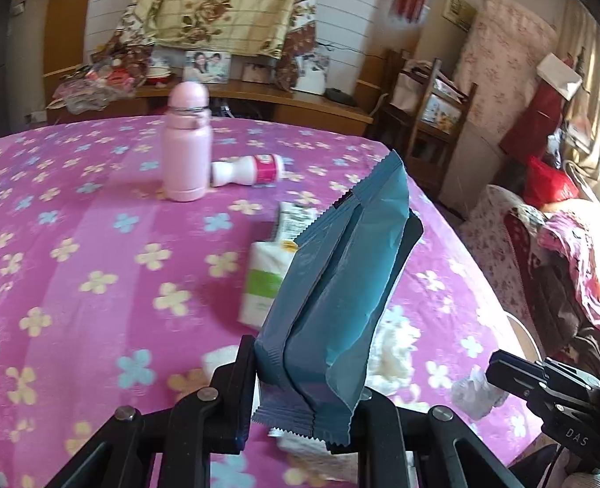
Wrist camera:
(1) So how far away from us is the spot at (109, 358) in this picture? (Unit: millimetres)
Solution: The camera is 177 mm from the spot at (109, 358).
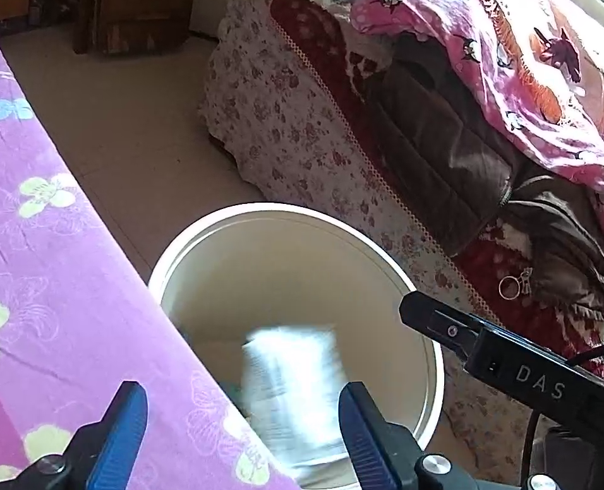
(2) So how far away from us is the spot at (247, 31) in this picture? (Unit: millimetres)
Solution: The camera is 712 mm from the spot at (247, 31).
